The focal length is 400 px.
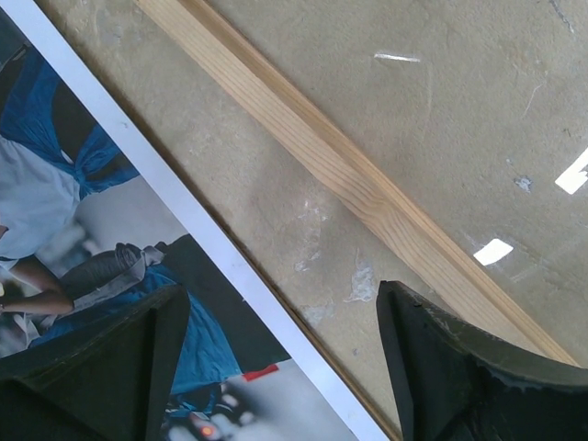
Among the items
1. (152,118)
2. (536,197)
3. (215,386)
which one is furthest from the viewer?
(215,386)

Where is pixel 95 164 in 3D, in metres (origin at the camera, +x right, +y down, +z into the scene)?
(-0.105, -0.029, 0.211)

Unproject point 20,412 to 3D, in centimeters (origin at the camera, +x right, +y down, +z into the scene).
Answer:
(-4.2, 3.0, 6.1)

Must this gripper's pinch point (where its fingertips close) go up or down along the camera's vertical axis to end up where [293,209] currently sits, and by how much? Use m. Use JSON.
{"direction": "up", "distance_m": 0.032}

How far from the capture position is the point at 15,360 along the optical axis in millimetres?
78

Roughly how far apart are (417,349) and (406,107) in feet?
0.357

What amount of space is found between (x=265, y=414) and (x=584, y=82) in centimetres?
23.1

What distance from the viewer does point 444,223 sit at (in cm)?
18.2

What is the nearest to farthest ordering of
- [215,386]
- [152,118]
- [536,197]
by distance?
[536,197] → [152,118] → [215,386]

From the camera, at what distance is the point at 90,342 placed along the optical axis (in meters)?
0.087

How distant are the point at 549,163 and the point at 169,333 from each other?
0.544ft

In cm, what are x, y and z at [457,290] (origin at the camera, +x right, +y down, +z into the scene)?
(8.0, 3.4, 18.9)

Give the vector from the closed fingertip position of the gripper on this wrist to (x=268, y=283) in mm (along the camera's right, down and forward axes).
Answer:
(-10, 7, 63)

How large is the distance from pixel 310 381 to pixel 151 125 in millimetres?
162

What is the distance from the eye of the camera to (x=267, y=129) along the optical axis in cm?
18.8

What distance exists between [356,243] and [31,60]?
18.9 centimetres

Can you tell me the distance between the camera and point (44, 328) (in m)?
0.255

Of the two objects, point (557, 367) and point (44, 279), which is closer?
point (557, 367)

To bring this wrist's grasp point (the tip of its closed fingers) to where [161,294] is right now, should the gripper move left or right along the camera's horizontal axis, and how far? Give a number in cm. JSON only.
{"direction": "left", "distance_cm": 3.8}

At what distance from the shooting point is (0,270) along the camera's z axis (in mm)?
249

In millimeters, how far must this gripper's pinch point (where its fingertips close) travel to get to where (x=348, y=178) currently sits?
67

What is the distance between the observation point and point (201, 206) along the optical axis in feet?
0.670

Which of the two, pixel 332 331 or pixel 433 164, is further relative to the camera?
pixel 332 331

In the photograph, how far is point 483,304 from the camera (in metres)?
0.188

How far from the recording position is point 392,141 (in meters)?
0.178

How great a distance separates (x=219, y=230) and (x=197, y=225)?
1.2cm

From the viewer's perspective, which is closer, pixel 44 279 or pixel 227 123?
pixel 227 123
